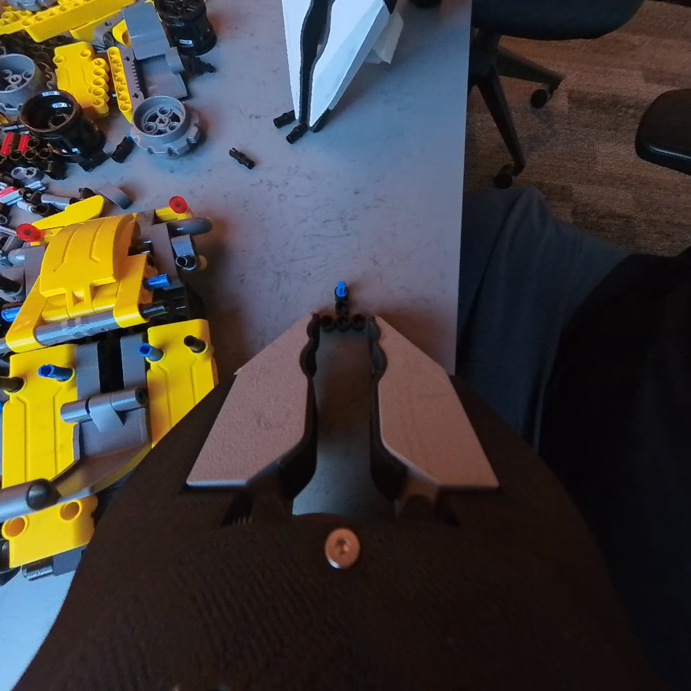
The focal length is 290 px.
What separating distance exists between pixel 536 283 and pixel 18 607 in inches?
14.93

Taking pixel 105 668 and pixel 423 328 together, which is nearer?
pixel 105 668

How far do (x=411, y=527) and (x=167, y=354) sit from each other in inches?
4.27

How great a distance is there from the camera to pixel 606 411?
0.192m

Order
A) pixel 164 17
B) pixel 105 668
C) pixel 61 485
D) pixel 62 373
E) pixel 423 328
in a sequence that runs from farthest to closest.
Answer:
pixel 164 17 > pixel 423 328 > pixel 62 373 > pixel 61 485 > pixel 105 668

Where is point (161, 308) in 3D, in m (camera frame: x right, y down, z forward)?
(-0.065, -0.013, 0.102)

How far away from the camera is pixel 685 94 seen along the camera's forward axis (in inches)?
9.63

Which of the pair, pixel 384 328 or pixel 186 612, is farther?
pixel 384 328

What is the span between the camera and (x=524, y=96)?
1068 millimetres

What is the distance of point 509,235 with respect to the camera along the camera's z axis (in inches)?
11.09

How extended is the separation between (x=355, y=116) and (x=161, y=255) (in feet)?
0.498

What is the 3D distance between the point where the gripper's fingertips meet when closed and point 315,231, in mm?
55

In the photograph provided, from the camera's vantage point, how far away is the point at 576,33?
59.9 cm

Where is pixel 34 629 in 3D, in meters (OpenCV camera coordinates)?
(-0.128, 0.117, 0.119)

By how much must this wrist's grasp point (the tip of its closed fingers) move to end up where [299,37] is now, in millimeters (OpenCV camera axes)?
(-24, -150, 3)

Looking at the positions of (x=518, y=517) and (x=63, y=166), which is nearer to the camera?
(x=518, y=517)

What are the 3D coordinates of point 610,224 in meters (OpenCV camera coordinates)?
(0.868, -0.395, 0.948)

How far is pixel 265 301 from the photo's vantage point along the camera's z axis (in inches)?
6.16

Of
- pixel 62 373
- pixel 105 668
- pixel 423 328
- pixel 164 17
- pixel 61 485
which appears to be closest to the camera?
pixel 105 668

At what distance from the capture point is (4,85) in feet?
0.573

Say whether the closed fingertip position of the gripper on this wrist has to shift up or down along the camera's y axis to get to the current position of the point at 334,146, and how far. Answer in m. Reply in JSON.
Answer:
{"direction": "up", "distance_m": 0.110}

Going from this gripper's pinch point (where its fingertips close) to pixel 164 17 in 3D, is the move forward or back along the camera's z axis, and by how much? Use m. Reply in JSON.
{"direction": "forward", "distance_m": 0.026}

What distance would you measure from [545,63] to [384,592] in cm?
171.8

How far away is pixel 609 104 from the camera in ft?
3.506

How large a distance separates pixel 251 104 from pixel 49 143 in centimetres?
11.5

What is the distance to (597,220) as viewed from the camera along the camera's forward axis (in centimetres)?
95.1
